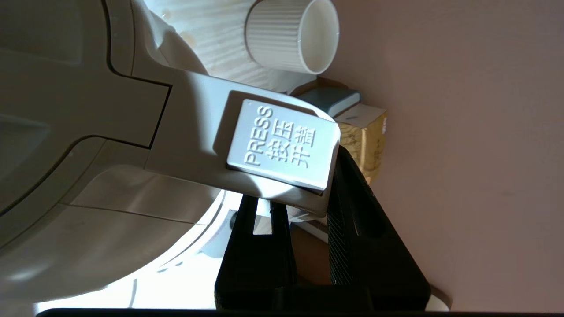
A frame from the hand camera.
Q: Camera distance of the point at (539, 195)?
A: The camera is 44.2cm from the point at (539, 195).
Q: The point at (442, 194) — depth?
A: The point at (442, 194) sits about 56.2cm away.
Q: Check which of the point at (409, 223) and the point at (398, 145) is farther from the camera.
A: The point at (409, 223), I'd say.
